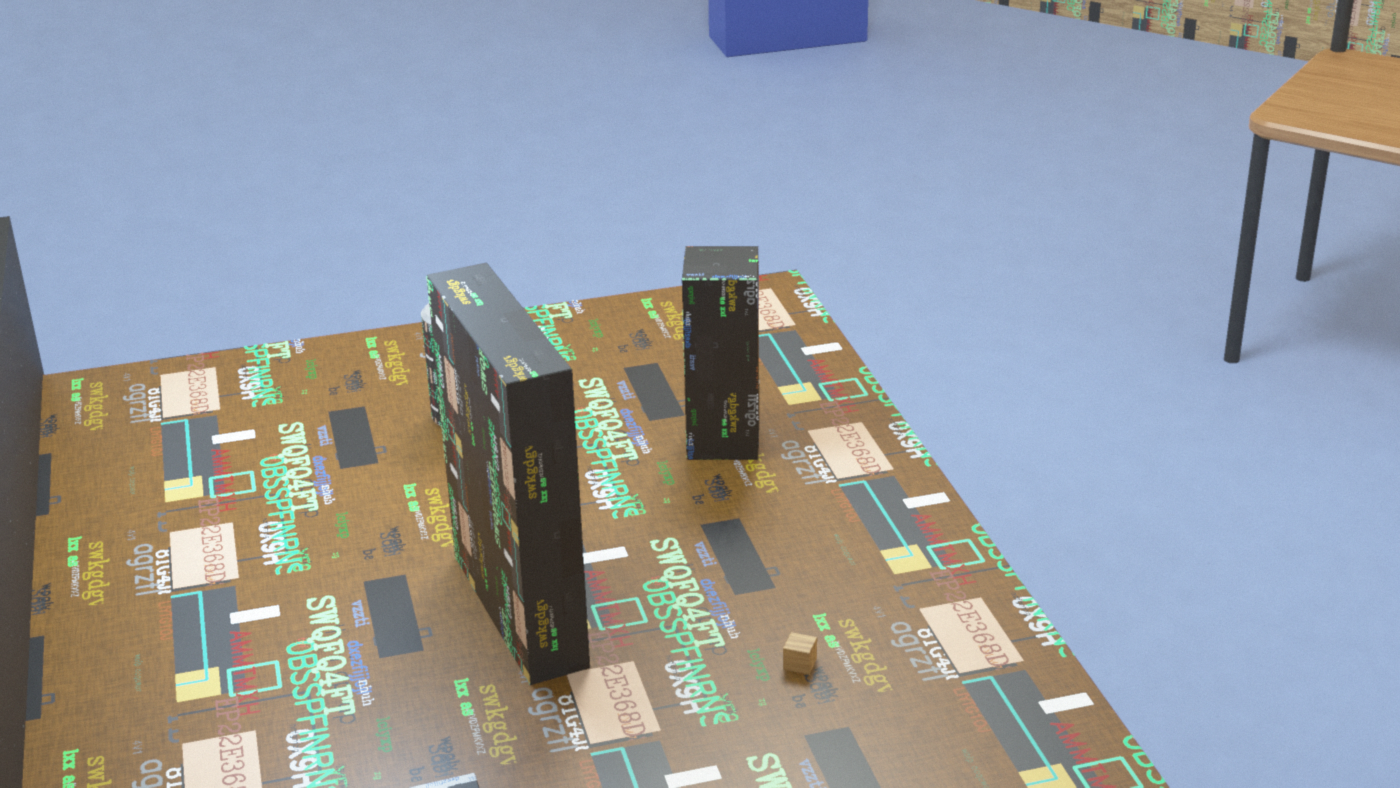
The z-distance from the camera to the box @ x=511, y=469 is 1.44 m.
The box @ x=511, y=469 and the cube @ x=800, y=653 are 0.29 m apart.
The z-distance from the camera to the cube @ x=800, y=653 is 1.54 m.
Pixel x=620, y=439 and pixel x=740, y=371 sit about 0.16 m from each other.
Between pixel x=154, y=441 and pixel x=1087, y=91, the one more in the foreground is pixel x=154, y=441.
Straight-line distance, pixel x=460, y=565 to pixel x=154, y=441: 0.39 m.
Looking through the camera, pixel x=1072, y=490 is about 3.06 m away.
